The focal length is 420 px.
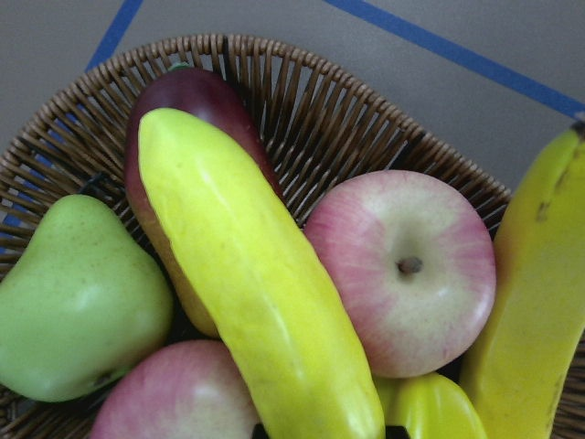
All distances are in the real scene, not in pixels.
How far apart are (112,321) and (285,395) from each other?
0.082 metres

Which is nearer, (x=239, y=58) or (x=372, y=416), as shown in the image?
(x=372, y=416)

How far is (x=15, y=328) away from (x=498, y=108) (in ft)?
0.859

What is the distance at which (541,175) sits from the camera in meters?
0.138

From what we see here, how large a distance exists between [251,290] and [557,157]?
104 millimetres

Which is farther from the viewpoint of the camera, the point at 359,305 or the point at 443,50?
the point at 443,50

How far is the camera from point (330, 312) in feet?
0.443

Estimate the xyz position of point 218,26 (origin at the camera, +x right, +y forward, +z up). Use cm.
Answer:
(-4.4, 24.8, 11.2)

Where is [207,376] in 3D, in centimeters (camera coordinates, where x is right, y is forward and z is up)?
(-3.0, 15.0, -5.6)

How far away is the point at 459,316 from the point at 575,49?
7.66 inches

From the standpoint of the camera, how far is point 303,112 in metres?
0.216

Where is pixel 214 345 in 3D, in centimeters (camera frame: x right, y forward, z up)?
(-3.0, 16.2, -4.9)

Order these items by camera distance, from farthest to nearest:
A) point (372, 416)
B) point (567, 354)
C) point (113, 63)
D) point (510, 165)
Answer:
point (510, 165), point (113, 63), point (567, 354), point (372, 416)

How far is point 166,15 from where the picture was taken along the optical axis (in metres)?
0.249

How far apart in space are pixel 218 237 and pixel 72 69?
18.9 cm

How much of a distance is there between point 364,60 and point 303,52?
0.054 meters

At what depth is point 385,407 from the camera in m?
0.153

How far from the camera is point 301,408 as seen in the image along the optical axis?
126mm

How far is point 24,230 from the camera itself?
20.9cm

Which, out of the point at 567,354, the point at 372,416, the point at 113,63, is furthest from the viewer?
the point at 113,63

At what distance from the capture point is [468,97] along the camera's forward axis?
0.793ft

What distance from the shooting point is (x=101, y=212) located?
7.49 inches

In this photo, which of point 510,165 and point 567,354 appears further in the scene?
point 510,165
